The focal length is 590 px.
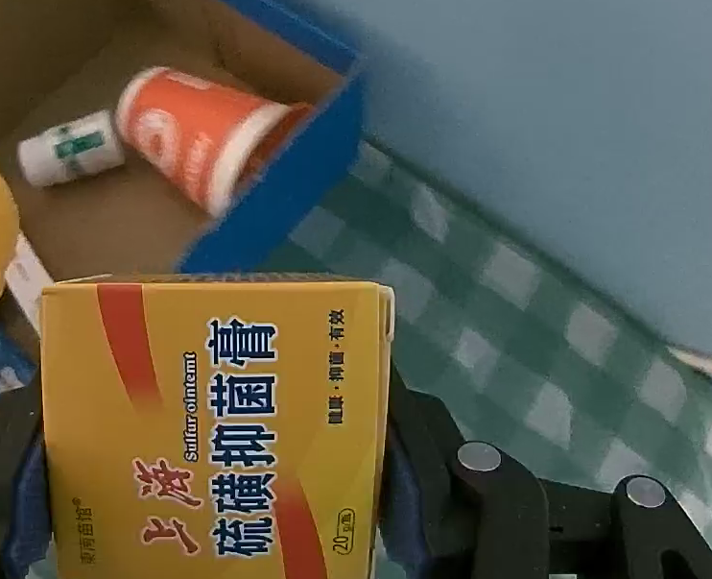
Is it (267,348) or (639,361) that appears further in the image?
(639,361)

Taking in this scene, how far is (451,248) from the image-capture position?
417 mm

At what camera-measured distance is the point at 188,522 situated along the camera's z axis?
0.084 m

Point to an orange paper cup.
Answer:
[201, 139]

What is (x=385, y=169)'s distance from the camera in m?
0.426

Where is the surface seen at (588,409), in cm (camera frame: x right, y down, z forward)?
(16.9, 8.8, 39.5)

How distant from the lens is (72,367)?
0.081 meters

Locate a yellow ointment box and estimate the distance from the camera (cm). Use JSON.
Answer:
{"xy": [212, 436], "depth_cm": 8.5}

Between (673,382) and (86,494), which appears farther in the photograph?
(673,382)

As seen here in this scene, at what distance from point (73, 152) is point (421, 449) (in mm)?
345

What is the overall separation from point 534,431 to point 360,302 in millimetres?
331

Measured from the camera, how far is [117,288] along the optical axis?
0.268 feet

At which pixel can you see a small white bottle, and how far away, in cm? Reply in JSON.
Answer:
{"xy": [69, 147], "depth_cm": 34.8}

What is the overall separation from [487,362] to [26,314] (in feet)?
0.982

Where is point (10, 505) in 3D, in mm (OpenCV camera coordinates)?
(-45, 31, 66)

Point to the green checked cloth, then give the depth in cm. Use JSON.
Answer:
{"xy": [529, 397], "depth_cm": 38.8}

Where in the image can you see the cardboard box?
(269, 205)

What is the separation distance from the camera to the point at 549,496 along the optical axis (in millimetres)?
85

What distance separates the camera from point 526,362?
39.7 centimetres

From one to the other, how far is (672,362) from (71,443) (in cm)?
45.4

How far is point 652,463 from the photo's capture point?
39.2cm

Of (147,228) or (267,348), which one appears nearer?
(267,348)
